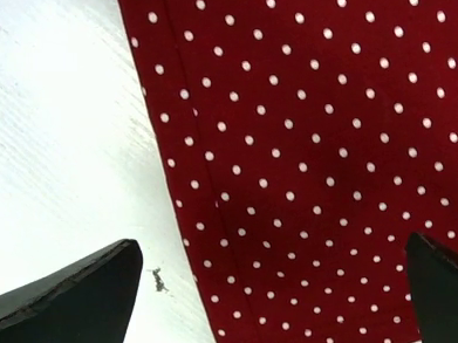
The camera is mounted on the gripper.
Operator: The dotted cloth near <368, 73> sits on which side of the fingers, left or right?
Robot: Right, that's it.
Operator: How far forward must the end effector still travel before its fingertips draw level with the dotted cloth near <368, 73>?
Robot: Something like 72 mm.
